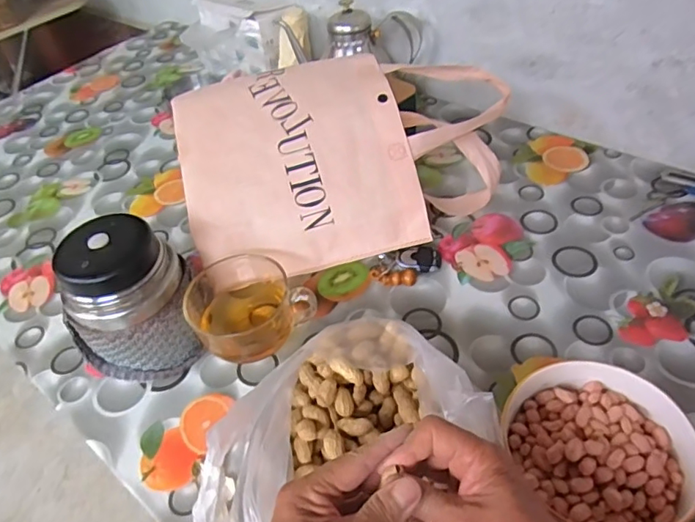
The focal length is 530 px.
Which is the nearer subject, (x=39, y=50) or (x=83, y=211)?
(x=83, y=211)

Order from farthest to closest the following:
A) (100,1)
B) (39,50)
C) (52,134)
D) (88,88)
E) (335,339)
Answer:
(39,50)
(100,1)
(88,88)
(52,134)
(335,339)

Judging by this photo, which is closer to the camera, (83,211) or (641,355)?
(641,355)

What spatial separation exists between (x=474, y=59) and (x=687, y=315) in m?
0.442

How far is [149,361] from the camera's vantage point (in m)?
0.527

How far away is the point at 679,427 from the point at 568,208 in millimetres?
316

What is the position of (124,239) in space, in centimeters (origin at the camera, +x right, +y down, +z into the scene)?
(-20.2, -2.0, 48.3)

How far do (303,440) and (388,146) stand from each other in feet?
1.047

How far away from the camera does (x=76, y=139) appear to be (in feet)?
2.911

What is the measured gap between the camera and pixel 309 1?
89.4 cm

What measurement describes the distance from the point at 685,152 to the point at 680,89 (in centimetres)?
8.2

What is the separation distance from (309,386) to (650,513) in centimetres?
27.6

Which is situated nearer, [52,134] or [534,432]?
[534,432]

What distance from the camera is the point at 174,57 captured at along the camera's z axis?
1.059 m

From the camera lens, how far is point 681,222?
1.990 feet

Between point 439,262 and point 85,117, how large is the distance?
69.8 centimetres

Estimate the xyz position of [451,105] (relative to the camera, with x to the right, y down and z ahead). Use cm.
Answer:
(15.6, -23.2, 79.5)

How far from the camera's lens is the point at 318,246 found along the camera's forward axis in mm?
585

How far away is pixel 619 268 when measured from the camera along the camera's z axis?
0.577 meters

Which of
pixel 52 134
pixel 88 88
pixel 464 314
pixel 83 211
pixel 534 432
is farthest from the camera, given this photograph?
pixel 88 88

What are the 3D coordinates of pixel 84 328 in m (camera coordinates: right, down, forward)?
(-0.246, 0.063, 0.497)

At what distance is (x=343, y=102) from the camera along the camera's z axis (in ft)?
1.947

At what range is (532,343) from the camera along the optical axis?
20.87 inches
